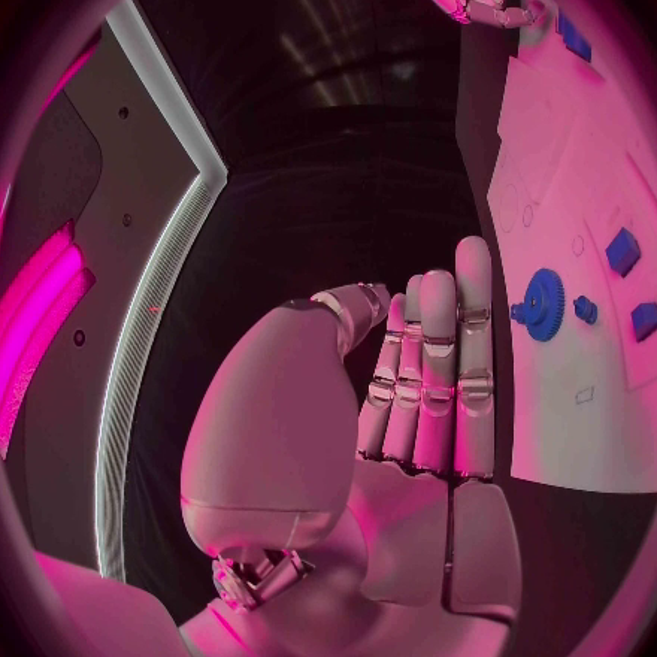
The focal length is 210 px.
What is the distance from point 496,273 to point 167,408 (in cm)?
146.6

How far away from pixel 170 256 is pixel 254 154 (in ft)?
3.163

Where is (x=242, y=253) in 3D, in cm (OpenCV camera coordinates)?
(-49.1, -34.7, 108.0)

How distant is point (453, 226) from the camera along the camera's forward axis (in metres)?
0.654

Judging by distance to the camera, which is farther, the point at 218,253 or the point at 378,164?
the point at 218,253

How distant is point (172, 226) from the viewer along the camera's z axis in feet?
4.050

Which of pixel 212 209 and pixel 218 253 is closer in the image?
pixel 218 253

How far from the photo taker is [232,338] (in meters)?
0.902

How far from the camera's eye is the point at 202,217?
4.660 feet

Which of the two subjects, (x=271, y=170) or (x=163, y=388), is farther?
(x=271, y=170)

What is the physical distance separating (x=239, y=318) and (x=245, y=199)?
81.4cm

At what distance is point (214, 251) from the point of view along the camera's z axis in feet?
3.981

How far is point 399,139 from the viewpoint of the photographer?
37.41 inches

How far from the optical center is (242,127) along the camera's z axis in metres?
1.306

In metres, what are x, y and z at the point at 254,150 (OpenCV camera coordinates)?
(-0.647, -1.231, 1.445)

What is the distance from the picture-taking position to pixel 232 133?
1.360m

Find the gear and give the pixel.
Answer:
[544, 303]

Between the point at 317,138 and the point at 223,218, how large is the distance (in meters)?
0.828
